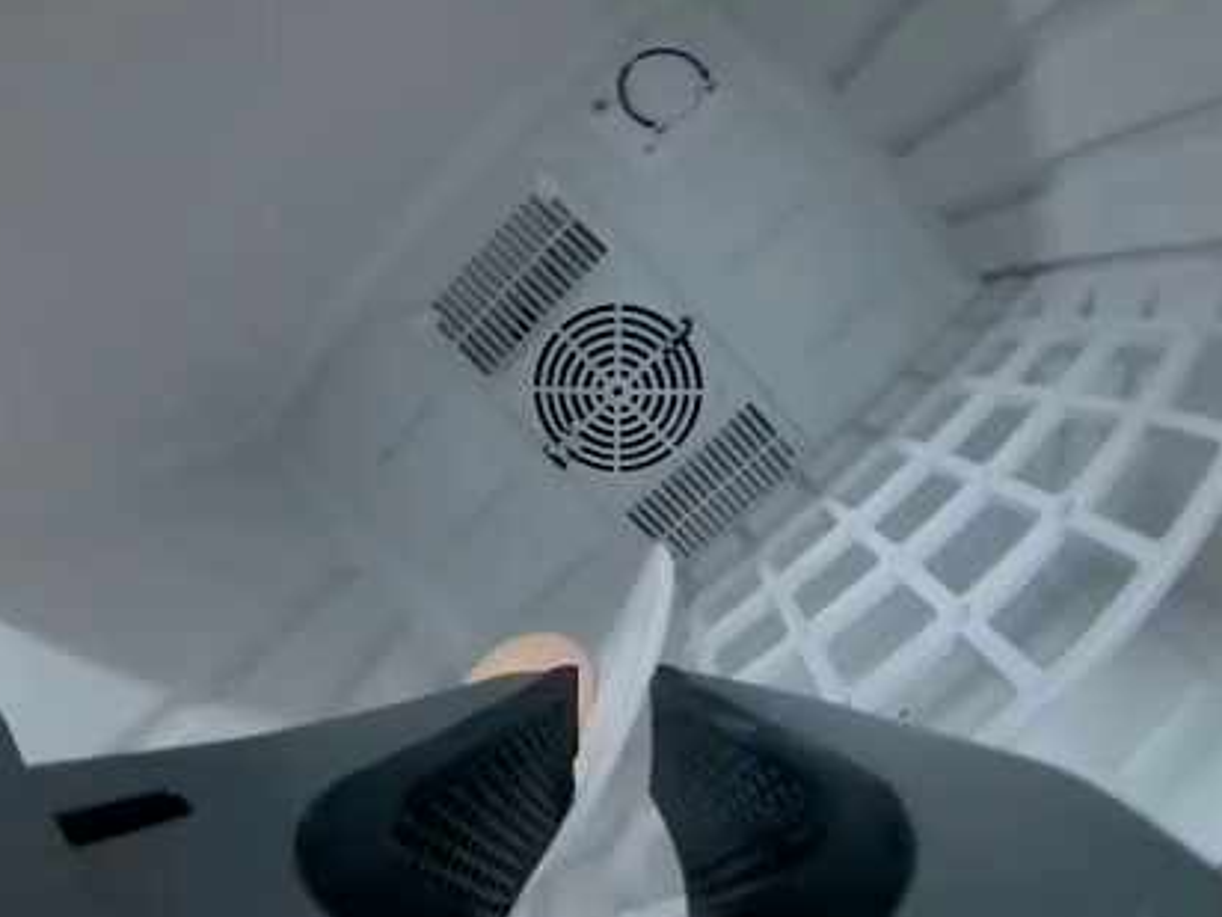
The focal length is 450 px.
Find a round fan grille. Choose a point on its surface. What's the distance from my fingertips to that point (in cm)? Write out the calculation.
Where the fingertips would meet: pixel (585, 661), depth ≈ 10.7 cm
Round fan grille: pixel (615, 390), depth ≈ 21.4 cm
Forward = object depth − fingertip depth = 21.4 − 10.7 = 10.7 cm
Right of the fingertips ≈ 0.8 cm
Down from the fingertips ≈ -8.2 cm
Distance = √(forward² + right² + down²) = √(10.7² + 0.8² + (-8.2)²) = 13.5 cm
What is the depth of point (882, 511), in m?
0.135
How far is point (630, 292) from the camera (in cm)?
20.5
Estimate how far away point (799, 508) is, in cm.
18.0
